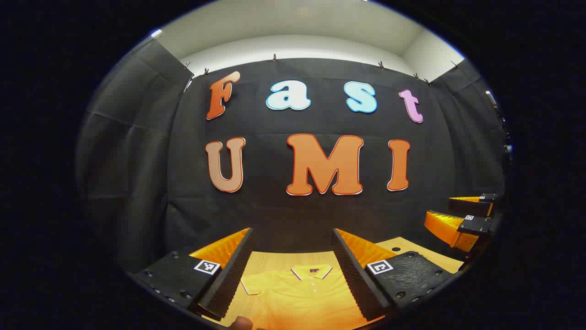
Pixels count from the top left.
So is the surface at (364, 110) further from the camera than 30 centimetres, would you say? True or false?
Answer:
true
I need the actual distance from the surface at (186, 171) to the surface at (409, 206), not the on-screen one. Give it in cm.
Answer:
Around 142.9 centimetres, point to point.
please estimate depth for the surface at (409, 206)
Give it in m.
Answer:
Around 0.702 metres.
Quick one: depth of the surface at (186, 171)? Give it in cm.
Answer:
Estimated at 70.6 centimetres.
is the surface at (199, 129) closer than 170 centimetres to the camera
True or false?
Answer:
true
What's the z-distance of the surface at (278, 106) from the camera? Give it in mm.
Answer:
757 millimetres, roughly.
